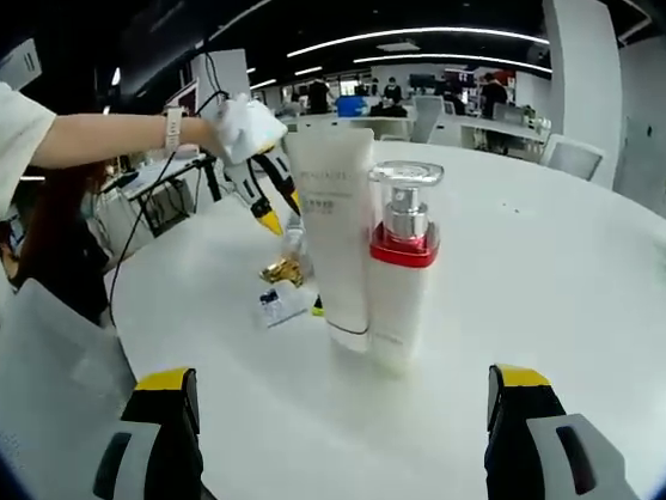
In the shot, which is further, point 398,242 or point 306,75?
point 306,75

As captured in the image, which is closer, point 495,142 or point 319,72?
point 495,142

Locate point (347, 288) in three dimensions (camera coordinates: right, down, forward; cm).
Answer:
(1.0, 2.7, 17.8)

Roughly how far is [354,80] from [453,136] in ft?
12.798

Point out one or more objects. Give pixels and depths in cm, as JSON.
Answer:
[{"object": "tall white tube", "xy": [334, 235], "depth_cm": 15.9}, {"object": "red-collared pump bottle", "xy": [403, 270], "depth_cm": 13.5}]

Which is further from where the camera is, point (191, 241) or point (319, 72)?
point (319, 72)

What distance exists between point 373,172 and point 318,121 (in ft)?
9.832

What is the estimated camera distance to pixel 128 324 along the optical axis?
0.281 metres

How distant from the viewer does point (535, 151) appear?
2.070 metres

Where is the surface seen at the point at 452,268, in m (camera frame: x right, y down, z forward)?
(0.153, 0.023, 0.300)

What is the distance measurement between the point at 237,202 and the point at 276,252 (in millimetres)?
305

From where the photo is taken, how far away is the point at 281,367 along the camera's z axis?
0.709 feet

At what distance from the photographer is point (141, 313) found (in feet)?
0.983

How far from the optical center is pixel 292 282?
31.6 cm

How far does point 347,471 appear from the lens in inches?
5.08

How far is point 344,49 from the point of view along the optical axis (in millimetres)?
4222

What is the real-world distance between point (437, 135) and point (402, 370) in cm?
216.0

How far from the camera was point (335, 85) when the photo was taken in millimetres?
4662
